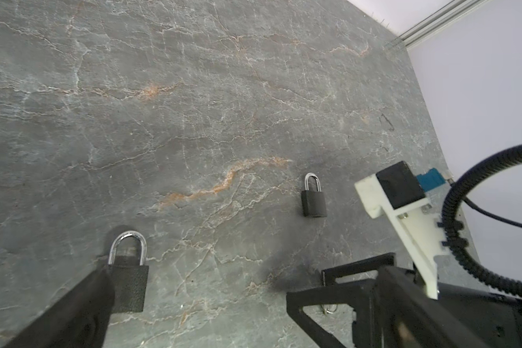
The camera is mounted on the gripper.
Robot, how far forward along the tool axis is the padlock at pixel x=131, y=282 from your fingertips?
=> ~6.5 centimeters.
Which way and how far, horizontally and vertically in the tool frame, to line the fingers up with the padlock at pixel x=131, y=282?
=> Left: 7.5 centimeters; down: 8.6 centimeters.
